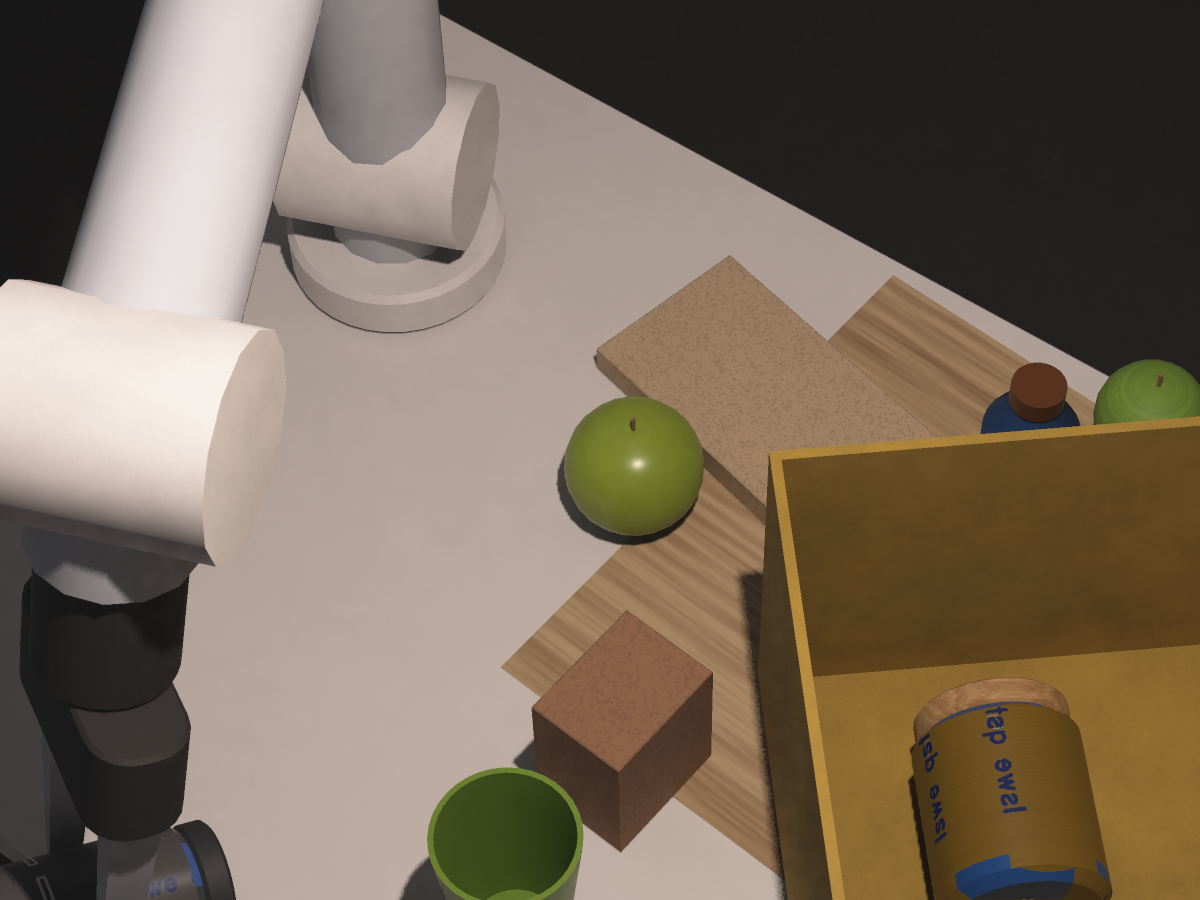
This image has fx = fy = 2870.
(1) In this image, is the box at (x=625, y=728) over 2 feet away from the camera? Return a boolean.
Solution: True
(2) Report the depth value at the spot at pixel (x=529, y=145). Report lengths in feet. Answer in a sentence.
Solution: The depth is 5.9 feet.
(3) i need the depth for the spot at pixel (x=811, y=866)
Report lengths in feet. Answer in a sentence.
Solution: The camera is 4.5 feet from the spot at pixel (x=811, y=866).
(4) 9 feet: is the spot at pixel (x=865, y=387) farther than that from the camera? Return a boolean.
Solution: False
(5) How far away from the viewer does the jar at (x=1007, y=795) sit (feet)? Answer in a sentence.
Solution: The jar at (x=1007, y=795) sits about 4.7 feet away.
(6) Which is nearest the camera out of the spot at pixel (x=1139, y=223) and the spot at pixel (x=1054, y=854)? Answer in a sentence.
Solution: That's the spot at pixel (x=1054, y=854).
(7) what is distance of the spot at pixel (x=1155, y=687) to the camera
Report lengths in feet. Tell me briefly.
Solution: Somewhere near 5.2 feet.
